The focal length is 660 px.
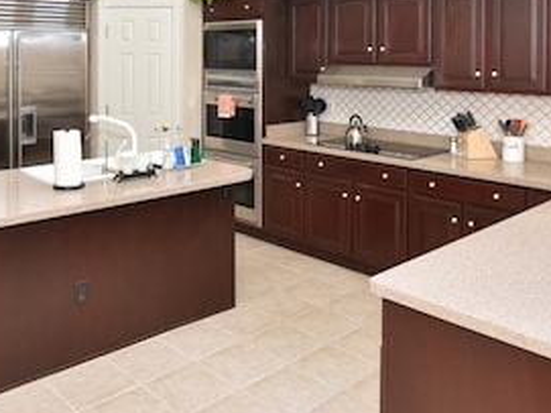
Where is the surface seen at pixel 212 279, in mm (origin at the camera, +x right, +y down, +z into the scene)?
(-415, 455, 4238)

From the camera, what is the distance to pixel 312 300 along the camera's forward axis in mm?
4664

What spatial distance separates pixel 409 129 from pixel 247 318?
2.21 metres

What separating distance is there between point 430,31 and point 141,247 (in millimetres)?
2640

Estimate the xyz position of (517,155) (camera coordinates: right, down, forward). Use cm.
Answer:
(163, -37, 469)

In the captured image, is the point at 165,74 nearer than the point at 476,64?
No

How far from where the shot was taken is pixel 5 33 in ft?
17.8

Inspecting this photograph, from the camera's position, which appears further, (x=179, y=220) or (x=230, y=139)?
(x=230, y=139)

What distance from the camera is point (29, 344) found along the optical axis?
3326 mm

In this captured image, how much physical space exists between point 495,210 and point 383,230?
89 centimetres

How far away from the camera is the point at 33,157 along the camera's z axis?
5.88m

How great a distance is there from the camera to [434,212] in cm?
467

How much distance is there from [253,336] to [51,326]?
1.20 m

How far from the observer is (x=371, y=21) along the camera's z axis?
16.8 feet

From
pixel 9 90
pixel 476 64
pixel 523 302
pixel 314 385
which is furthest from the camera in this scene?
pixel 9 90

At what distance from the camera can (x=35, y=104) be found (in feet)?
18.9

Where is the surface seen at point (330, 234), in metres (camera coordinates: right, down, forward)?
(0.42, 0.21, 5.37)

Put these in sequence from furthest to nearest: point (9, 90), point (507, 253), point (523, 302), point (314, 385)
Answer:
point (9, 90), point (314, 385), point (507, 253), point (523, 302)

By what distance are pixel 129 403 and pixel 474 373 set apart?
1.82 metres

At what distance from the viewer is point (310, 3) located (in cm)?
553

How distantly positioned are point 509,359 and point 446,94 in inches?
140

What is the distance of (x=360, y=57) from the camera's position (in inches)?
206

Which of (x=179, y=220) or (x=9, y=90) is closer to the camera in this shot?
(x=179, y=220)
